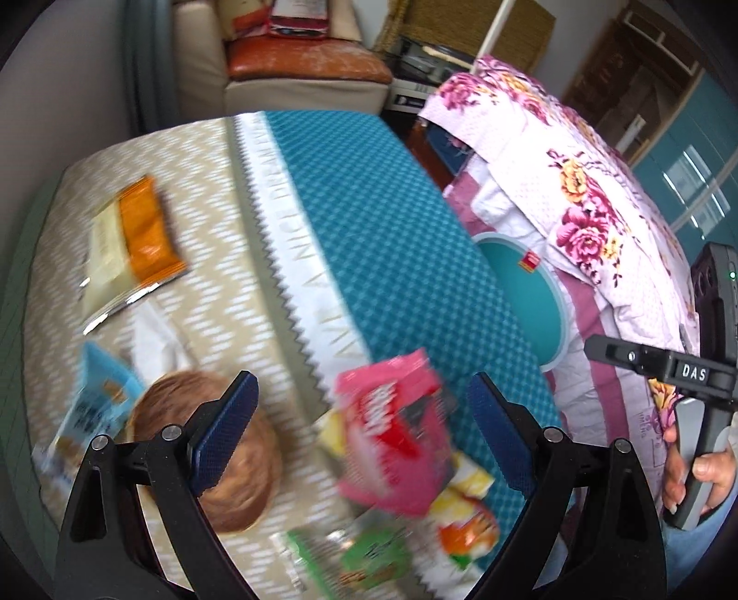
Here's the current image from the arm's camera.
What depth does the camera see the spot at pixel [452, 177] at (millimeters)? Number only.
759
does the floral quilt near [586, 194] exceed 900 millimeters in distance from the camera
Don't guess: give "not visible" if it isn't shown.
no
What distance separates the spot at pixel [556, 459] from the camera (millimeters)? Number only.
54
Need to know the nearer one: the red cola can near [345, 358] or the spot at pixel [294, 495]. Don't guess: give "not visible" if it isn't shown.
not visible
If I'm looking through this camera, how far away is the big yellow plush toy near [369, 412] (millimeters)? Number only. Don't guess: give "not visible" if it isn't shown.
not visible
